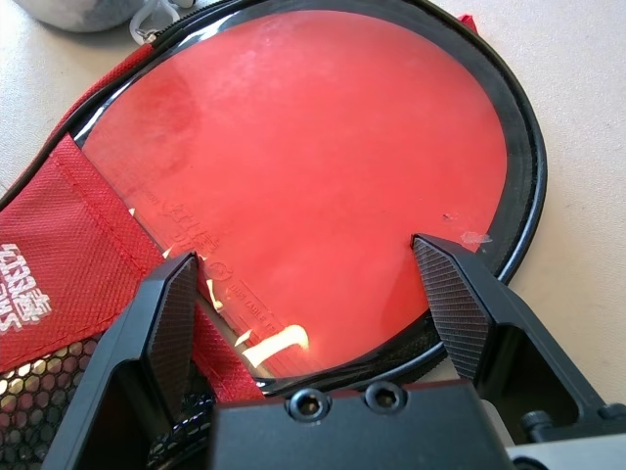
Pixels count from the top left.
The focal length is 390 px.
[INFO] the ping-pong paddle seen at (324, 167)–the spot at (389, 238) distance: 3.4 centimetres.
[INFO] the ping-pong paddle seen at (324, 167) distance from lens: 13.7 centimetres.
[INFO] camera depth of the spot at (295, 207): 13.2 centimetres.
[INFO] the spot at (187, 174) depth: 13.8 centimetres.
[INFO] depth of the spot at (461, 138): 13.8 centimetres.
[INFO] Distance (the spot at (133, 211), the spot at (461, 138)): 11.9 centimetres.
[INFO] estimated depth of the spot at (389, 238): 12.6 centimetres.
